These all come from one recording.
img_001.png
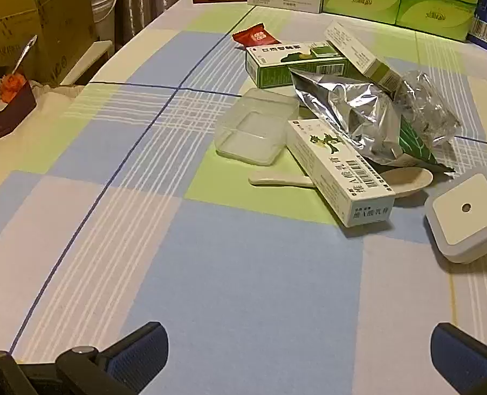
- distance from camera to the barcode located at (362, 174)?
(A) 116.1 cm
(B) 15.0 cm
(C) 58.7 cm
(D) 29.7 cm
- D
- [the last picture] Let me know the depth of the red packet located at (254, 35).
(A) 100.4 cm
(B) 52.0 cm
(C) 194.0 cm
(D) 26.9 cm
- B
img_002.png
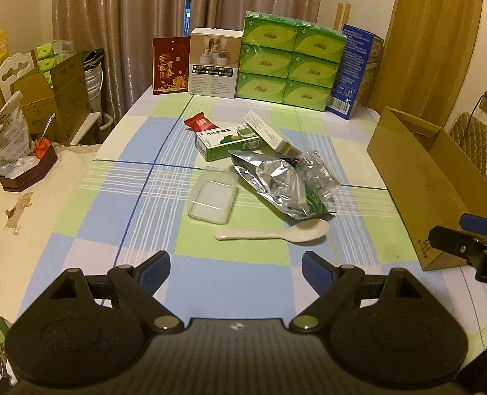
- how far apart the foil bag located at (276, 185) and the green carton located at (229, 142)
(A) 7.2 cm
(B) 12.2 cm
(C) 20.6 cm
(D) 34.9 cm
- B
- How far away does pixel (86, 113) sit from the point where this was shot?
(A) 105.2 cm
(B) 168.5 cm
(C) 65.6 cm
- A
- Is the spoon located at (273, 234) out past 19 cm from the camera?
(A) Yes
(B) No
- A
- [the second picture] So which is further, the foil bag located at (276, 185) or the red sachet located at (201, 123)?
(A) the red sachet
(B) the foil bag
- A
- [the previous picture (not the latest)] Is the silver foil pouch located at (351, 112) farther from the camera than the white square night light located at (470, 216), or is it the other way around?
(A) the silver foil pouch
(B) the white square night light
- A
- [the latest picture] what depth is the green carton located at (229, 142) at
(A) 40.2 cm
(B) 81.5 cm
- A
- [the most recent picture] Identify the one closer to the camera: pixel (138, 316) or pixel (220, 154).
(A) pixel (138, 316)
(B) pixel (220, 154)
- A
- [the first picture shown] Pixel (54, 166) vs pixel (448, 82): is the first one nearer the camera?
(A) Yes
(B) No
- A
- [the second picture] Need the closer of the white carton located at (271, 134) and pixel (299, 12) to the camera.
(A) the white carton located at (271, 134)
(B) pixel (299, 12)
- A
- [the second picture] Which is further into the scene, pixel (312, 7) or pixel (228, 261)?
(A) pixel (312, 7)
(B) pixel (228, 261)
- A
